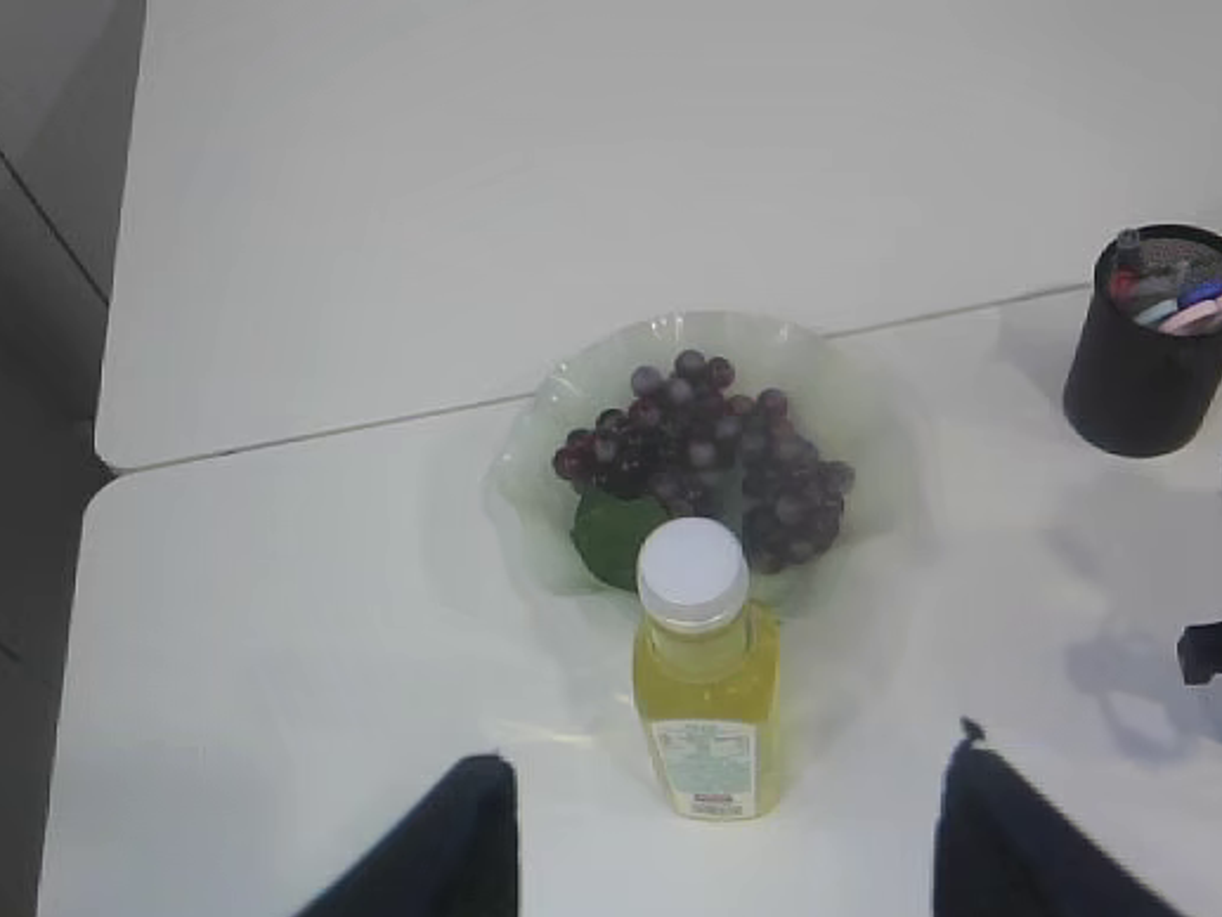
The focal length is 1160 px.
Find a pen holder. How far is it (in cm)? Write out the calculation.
Pixel: (1161, 343)
Edges: (1088, 306), (1221, 372)
Apparent size = √((1221 - 1088)² + (372 - 306)²) = 148 px
Actual size ≈ 7.7 cm
Distance = focal length × actual size / apparent size = 1160 × 7.7 / 148 = 60.4 cm
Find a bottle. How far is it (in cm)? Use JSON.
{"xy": [705, 688], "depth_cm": 45.9}
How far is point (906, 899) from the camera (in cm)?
54.8
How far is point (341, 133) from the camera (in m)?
0.884
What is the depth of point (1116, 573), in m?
0.632
